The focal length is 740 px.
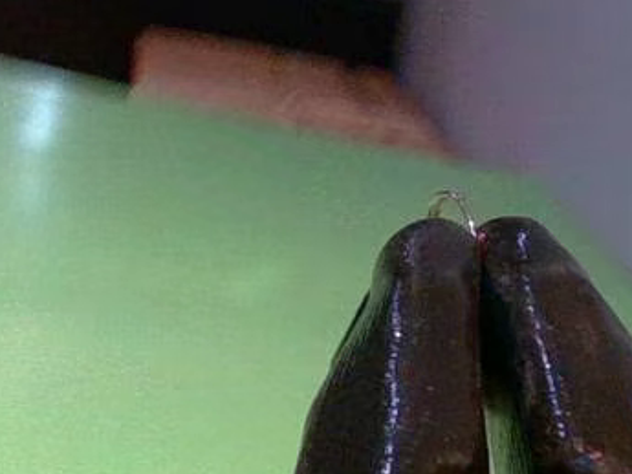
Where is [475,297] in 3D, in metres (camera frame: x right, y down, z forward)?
(0.017, 0.007, 0.079)

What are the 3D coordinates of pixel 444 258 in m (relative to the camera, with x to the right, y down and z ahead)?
(0.015, 0.003, 0.083)

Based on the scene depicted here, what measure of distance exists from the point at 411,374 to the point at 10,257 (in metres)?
0.340

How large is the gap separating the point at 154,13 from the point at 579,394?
910mm

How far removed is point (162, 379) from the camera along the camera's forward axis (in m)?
0.322

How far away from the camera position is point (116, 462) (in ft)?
0.911

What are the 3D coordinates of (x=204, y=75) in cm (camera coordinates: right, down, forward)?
(-12.1, -17.7, 82.9)

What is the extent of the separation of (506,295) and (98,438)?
0.794 ft

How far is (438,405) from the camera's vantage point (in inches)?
2.49

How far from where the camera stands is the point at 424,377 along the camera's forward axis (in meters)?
0.065

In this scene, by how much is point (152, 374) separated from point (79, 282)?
0.071 m

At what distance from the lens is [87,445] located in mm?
282

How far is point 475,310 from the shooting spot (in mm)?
76

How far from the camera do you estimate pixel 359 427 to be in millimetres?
64

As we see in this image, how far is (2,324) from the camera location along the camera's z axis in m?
0.329

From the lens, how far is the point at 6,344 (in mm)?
319
